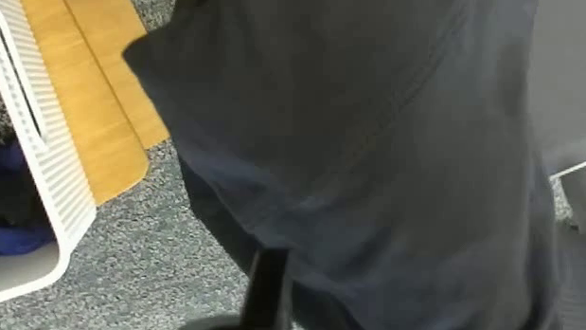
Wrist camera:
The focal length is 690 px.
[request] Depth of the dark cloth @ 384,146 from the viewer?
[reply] That's 17.3 cm.
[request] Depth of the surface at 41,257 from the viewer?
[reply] That's 55.7 cm.
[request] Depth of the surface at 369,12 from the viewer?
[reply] That's 17.4 cm.
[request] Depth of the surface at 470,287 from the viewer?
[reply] That's 18.7 cm.
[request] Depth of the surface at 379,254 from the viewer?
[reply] That's 18.5 cm.
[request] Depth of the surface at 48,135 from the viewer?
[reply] That's 55.1 cm.
